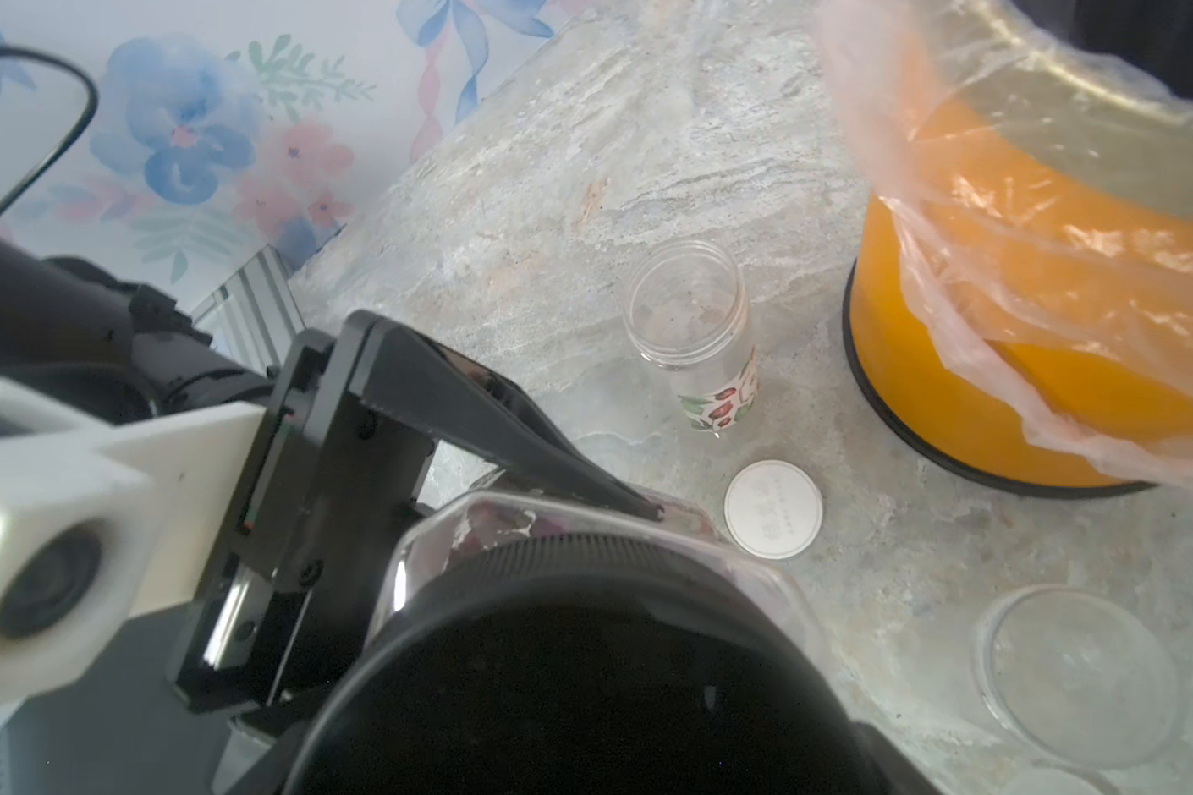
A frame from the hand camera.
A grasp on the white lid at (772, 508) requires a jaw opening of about 6.7 cm.
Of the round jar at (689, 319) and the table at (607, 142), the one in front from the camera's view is the round jar.
